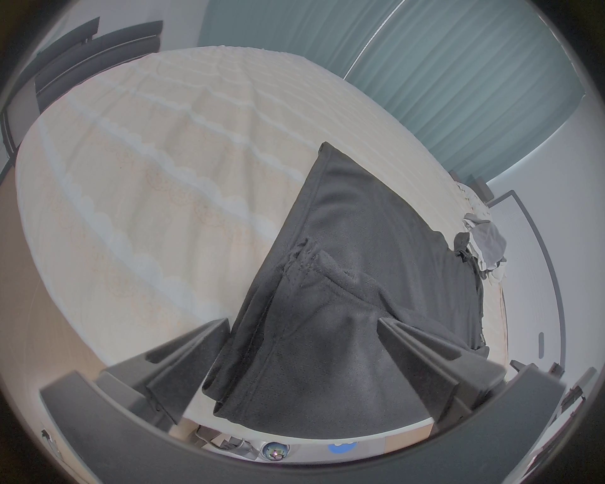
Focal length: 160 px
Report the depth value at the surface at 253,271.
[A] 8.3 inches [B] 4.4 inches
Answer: [B]
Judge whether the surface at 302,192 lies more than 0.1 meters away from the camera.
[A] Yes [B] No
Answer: [A]
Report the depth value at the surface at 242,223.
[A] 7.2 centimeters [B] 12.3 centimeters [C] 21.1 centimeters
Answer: [B]
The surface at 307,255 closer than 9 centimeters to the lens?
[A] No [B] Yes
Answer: [A]
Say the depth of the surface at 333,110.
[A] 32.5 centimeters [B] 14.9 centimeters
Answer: [A]
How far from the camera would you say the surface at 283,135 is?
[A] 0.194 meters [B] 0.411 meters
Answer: [A]
